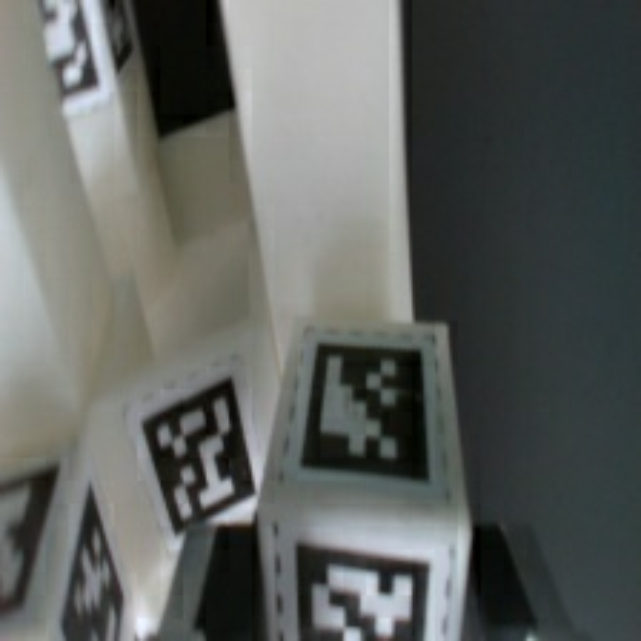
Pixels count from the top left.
| point (556,216) vs point (153,213) closest | point (153,213) |
| viewer distance to point (536,93) (centimetres) | 19 |
| point (167,175) distance to camera (centimetres) | 18 |
| point (90,104) depth from viewpoint (centimetres) | 15 |
